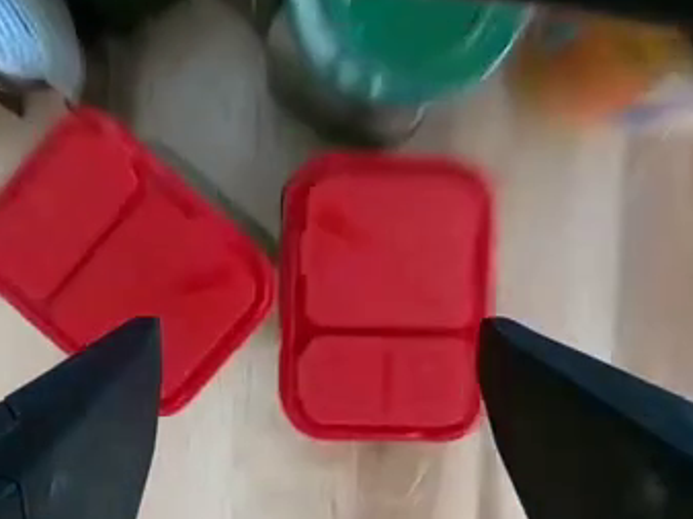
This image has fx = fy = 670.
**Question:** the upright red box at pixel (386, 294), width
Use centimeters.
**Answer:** Approximately 4.8 cm.

